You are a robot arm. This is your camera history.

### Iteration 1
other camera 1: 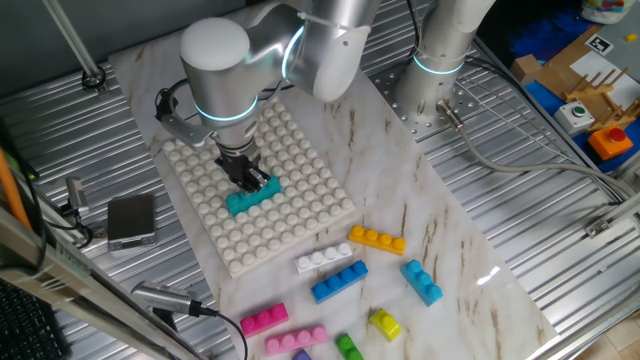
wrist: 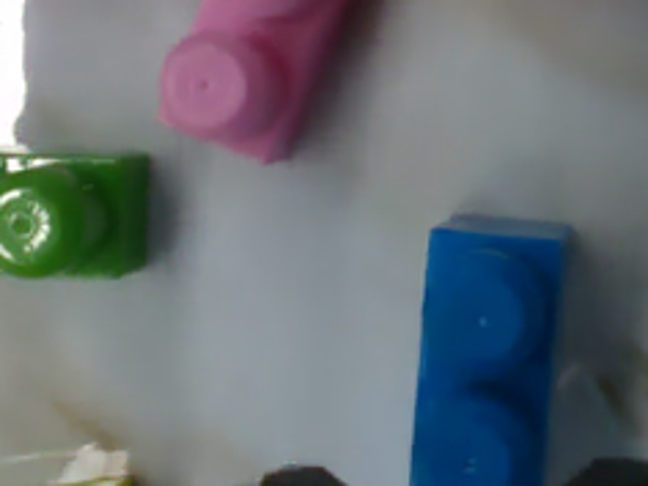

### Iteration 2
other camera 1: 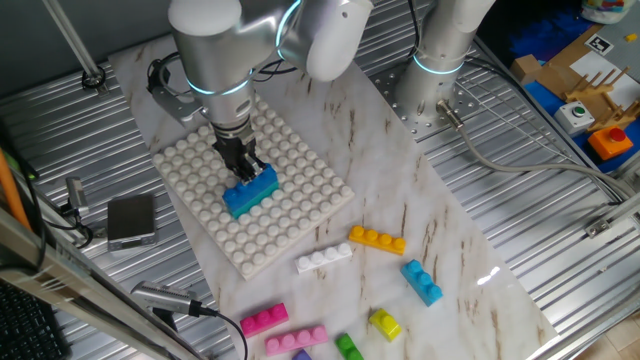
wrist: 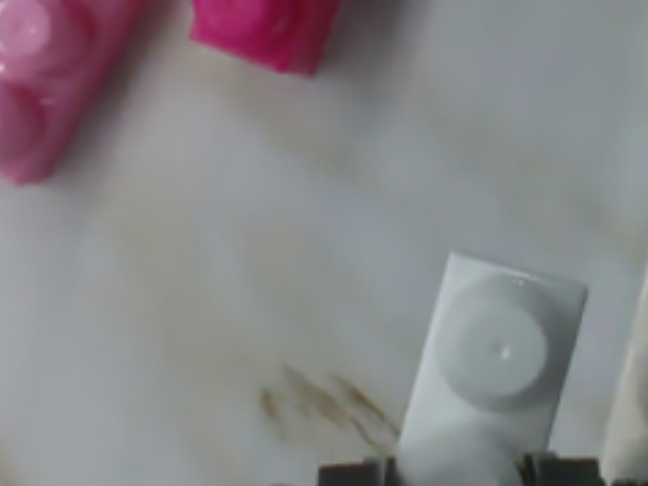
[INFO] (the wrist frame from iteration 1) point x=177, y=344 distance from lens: 343 mm
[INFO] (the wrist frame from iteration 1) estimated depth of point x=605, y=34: 309 mm
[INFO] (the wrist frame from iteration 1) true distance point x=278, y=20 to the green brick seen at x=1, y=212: 80 mm
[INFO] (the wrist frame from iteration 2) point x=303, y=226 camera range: 406 mm
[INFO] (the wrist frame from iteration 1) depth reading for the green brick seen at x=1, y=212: 309 mm
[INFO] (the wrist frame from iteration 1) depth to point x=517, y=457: 271 mm
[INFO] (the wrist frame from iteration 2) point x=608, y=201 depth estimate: 385 mm
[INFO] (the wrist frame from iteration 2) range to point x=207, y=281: 414 mm
